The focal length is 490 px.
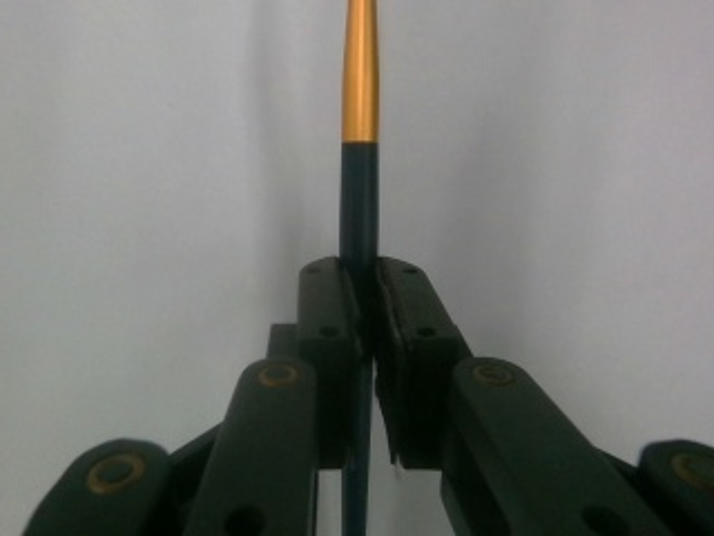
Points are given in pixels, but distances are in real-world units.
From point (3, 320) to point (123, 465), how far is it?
3.48 inches

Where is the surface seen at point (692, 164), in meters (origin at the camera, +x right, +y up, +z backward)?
(0.094, 0.029, -0.145)

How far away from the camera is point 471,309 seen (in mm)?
135

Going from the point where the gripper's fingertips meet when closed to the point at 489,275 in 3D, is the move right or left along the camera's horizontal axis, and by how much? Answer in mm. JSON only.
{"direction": "right", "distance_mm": 37}

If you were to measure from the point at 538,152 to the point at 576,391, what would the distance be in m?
0.068

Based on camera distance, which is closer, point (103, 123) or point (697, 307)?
point (103, 123)

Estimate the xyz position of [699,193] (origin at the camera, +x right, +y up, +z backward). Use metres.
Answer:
(0.096, 0.021, -0.146)

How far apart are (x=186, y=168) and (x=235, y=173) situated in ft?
0.041

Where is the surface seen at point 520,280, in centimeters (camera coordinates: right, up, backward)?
(4.5, -0.3, -13.8)

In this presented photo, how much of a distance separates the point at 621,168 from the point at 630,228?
0.017 meters

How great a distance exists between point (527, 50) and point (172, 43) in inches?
3.69

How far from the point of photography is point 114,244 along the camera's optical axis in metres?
0.118

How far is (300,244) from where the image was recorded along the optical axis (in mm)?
127

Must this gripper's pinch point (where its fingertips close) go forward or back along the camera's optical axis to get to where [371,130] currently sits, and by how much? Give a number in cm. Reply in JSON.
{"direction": "back", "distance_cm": 2.3}

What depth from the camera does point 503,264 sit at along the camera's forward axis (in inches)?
5.37

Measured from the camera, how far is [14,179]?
11.3cm

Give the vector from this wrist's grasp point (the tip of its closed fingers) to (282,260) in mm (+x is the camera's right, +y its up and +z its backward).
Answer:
(-19, 10, -12)

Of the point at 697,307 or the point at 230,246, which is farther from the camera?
the point at 697,307

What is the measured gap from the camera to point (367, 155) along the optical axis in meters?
0.091

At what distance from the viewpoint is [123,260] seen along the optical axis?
0.390 feet

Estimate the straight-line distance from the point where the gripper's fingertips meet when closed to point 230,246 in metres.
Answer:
0.036

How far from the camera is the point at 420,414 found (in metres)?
0.070

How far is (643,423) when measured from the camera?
146mm

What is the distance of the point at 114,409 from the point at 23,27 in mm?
99
